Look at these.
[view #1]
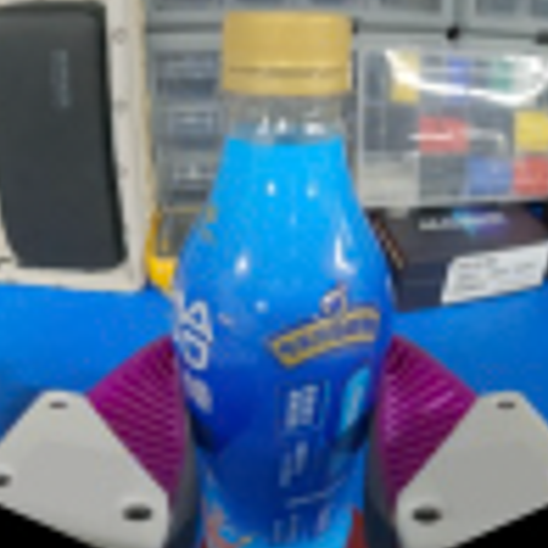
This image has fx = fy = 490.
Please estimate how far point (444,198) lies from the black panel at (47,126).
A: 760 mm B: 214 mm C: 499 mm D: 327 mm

D: 327 mm

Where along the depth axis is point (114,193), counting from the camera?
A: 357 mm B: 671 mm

A: 357 mm

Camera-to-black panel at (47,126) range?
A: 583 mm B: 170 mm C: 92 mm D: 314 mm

D: 314 mm

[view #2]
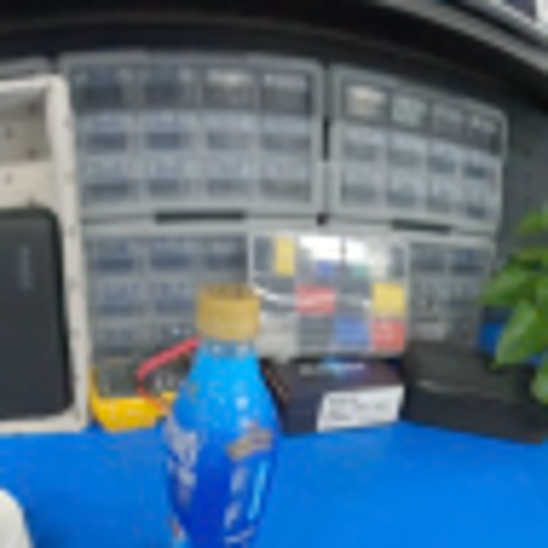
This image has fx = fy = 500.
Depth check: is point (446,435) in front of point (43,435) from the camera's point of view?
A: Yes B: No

B: No

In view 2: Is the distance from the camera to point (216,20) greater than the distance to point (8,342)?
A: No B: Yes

B: Yes

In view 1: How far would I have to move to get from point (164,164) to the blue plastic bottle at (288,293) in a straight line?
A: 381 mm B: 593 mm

A: 381 mm

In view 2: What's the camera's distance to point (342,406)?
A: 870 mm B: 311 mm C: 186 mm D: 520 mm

D: 520 mm

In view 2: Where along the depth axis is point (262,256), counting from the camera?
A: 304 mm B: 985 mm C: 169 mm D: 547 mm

D: 547 mm

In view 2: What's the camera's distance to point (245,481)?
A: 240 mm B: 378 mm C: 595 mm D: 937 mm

A: 240 mm

